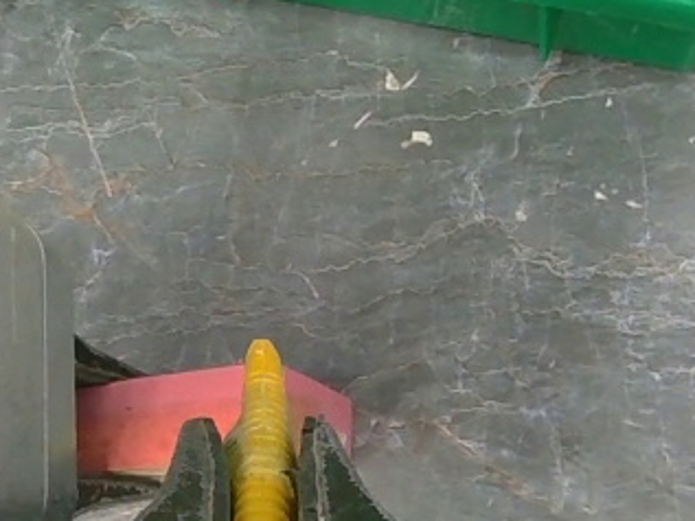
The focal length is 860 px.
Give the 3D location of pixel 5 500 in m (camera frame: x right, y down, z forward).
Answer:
(-0.036, 0.025, 0.086)

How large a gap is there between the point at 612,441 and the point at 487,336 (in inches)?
2.00

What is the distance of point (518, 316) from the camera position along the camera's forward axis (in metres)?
0.28

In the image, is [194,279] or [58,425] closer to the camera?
[58,425]

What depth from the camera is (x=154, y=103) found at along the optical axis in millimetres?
343

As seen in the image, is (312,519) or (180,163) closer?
(312,519)

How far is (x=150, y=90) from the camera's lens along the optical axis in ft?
1.13

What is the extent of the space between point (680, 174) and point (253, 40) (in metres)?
0.16

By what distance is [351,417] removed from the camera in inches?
11.09

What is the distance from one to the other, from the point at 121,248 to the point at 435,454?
0.14 meters

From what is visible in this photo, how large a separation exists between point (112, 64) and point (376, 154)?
0.396ft

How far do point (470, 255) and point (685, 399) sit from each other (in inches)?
3.19

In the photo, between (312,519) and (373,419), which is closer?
(312,519)

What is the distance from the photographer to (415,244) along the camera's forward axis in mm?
301

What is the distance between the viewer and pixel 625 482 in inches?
10.34

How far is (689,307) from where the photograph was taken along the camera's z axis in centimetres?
27.4

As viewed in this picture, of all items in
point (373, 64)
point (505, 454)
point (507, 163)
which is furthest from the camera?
point (373, 64)

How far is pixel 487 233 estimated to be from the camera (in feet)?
0.97

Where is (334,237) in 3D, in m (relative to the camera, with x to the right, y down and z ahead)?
(-0.005, -0.008, 0.308)

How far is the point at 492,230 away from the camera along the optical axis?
29.6 centimetres

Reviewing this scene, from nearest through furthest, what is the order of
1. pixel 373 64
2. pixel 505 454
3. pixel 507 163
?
pixel 505 454 → pixel 507 163 → pixel 373 64

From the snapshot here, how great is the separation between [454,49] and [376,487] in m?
0.16

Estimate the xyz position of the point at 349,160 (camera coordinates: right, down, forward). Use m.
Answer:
(0.000, -0.035, 0.316)
